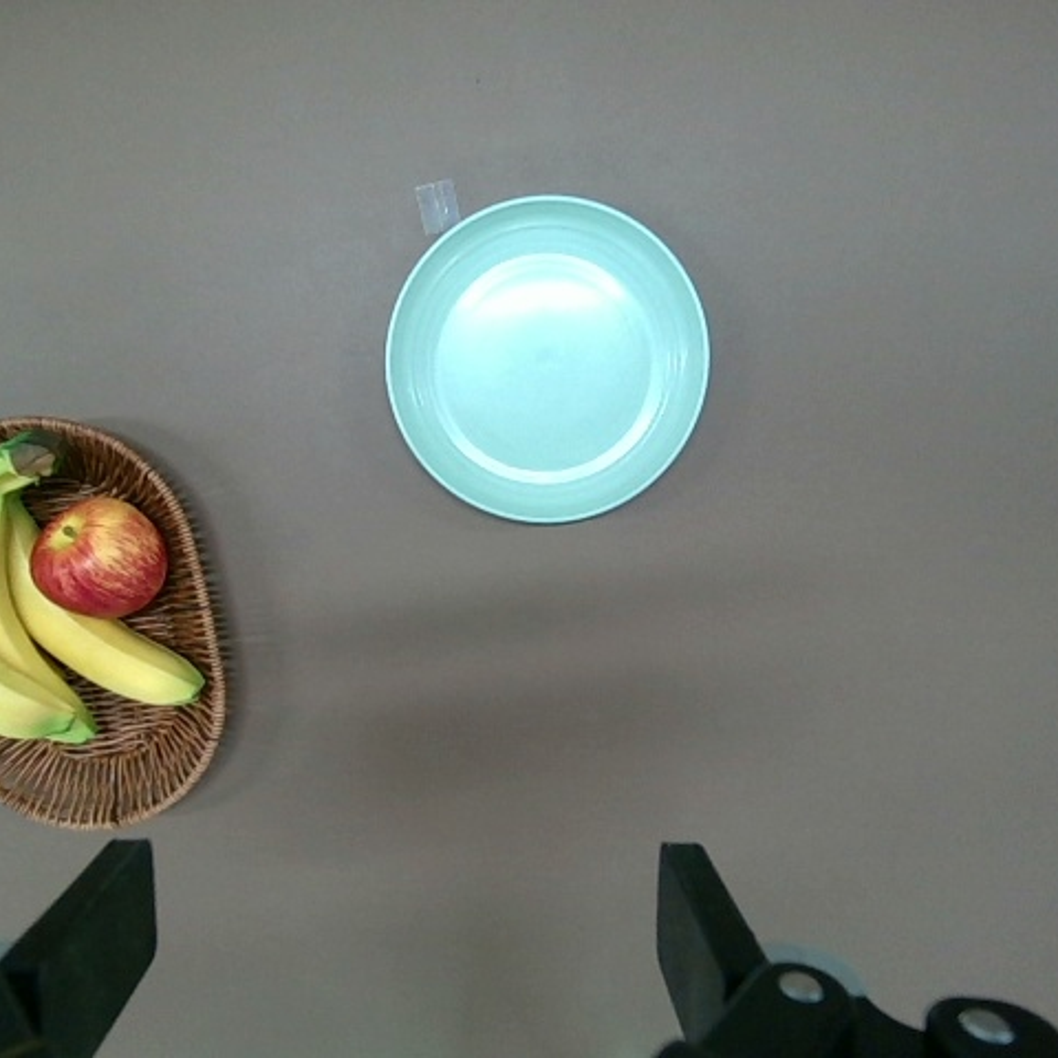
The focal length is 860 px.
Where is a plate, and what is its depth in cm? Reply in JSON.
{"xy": [547, 331], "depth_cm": 54.1}
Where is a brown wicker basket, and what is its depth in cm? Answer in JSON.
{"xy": [150, 750], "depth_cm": 58.3}
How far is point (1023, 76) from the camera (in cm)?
51.0
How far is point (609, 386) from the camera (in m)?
0.543
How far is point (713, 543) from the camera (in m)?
0.561
